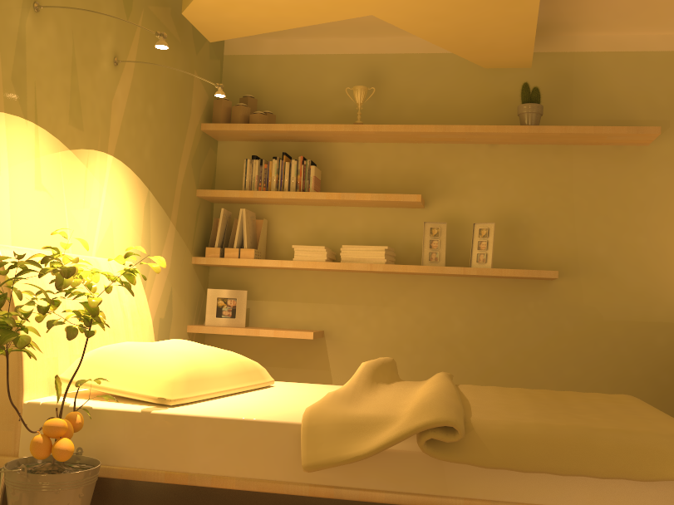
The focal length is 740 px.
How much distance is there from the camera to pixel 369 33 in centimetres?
449

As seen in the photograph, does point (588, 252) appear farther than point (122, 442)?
Yes

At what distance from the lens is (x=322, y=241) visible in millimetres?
4519

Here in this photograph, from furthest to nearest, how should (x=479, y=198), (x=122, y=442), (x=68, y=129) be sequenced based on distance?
1. (x=479, y=198)
2. (x=68, y=129)
3. (x=122, y=442)

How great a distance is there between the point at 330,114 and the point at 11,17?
2.26 metres

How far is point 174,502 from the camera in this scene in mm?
2724

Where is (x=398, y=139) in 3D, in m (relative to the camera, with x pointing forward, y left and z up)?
(4.37, -0.37, 0.68)

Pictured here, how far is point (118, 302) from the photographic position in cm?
318

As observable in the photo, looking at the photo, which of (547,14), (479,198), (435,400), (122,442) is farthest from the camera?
(479,198)

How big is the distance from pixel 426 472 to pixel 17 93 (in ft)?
6.31

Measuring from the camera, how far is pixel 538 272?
3981 mm

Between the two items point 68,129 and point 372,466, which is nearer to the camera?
point 372,466

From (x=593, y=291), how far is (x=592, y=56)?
4.58 feet

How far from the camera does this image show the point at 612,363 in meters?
4.16

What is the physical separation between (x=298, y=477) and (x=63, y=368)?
1.00 m

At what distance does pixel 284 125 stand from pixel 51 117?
1652 mm

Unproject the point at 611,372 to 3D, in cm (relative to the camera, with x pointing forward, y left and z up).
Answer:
(416, -155, -68)

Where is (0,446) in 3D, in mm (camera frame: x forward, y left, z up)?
(2432, 1089, -627)

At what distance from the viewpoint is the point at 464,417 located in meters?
2.16

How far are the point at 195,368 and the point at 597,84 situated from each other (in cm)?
297

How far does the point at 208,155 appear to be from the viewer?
4534 mm

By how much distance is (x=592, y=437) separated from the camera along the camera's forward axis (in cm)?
207
